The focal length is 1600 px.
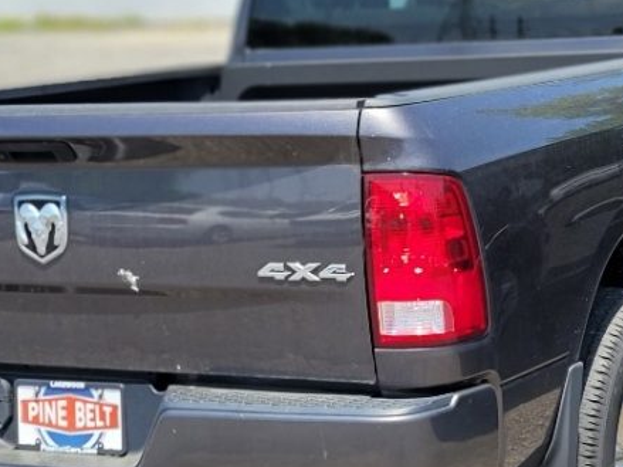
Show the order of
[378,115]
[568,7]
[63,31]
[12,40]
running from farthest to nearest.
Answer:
[63,31]
[12,40]
[568,7]
[378,115]

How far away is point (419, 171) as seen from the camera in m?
3.31

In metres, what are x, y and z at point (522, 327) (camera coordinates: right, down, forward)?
(0.47, 0.21, 3.54)

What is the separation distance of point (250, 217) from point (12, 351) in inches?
29.2

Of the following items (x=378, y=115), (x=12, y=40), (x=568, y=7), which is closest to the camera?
(x=378, y=115)

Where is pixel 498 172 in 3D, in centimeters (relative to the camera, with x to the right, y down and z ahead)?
(41, -13, 348)

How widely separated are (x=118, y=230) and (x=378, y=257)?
613 millimetres

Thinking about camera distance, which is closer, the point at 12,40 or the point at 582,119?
the point at 582,119

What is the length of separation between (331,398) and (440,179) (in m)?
0.53

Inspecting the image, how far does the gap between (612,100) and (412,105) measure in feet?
2.83

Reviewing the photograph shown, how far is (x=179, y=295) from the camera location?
11.6ft

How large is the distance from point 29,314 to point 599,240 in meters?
1.37

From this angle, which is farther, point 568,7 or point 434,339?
point 568,7

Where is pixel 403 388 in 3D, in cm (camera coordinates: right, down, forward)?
(19, 33, 338)

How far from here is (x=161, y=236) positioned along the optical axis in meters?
3.51

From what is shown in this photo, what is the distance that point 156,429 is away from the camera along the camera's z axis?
3.54m

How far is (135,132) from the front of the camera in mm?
3512

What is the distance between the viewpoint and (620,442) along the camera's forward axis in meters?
3.98

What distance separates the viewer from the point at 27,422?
379cm

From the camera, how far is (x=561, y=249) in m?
3.69

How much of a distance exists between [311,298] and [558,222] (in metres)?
0.66

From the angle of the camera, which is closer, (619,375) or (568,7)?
(619,375)

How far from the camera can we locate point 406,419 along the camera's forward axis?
131 inches
